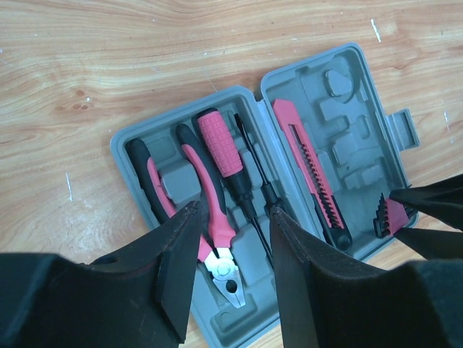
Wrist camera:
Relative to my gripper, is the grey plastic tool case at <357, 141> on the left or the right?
Right
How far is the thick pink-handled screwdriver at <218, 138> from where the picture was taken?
Approx. 22.9 cm
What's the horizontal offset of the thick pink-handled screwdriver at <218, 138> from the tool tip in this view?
1.6 cm to the left
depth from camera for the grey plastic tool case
Approx. 29.1 cm
